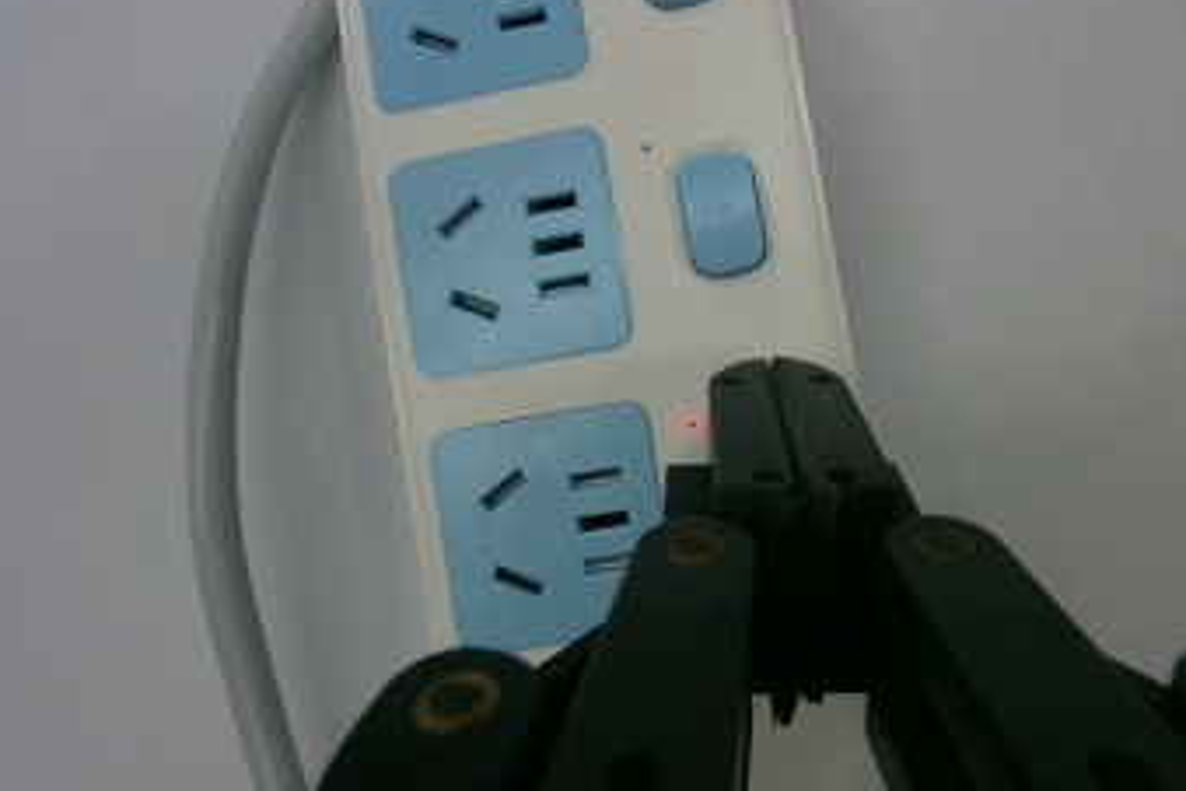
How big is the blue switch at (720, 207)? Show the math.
True size ≈ 1.8 cm
Opposite edges: (711, 157), (733, 274)
Apparent size = √((733 − 711)² + (274 − 157)²) = 119 px
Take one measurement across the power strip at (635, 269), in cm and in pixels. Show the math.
True size ≈ 6.9 cm
Opposite edges: (384, 307), (827, 241)
Apparent size = √((827 − 384)² + (307 − 241)²) = 448 px
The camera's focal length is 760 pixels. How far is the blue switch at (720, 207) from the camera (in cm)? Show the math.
Depth = focal length × true size ÷ apparent size = 760 × 1.8 ÷ 119 = 11.5 cm
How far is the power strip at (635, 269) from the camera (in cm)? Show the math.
Depth = focal length × true size ÷ apparent size = 760 × 6.9 ÷ 448 = 11.7 cm
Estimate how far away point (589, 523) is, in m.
0.11
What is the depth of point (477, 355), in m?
0.12
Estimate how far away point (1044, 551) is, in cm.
13.6
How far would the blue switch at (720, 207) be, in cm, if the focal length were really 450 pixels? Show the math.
Depth = focal length × true size ÷ apparent size = 450 × 1.8 ÷ 119 = 6.8 cm
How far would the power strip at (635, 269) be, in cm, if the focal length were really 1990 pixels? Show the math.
Depth = focal length × true size ÷ apparent size = 1990 × 6.9 ÷ 448 = 30.6 cm
